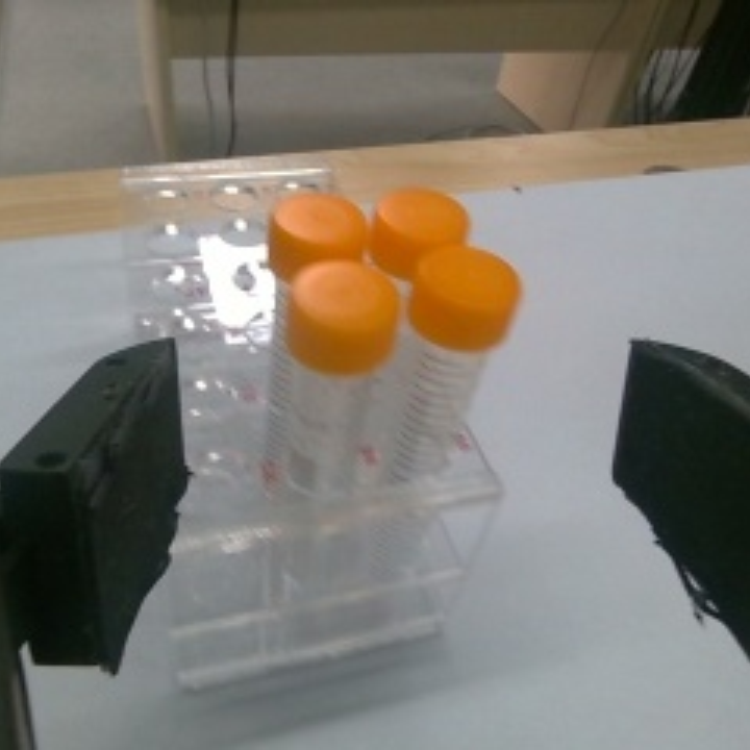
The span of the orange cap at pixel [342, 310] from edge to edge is 2 centimetres.
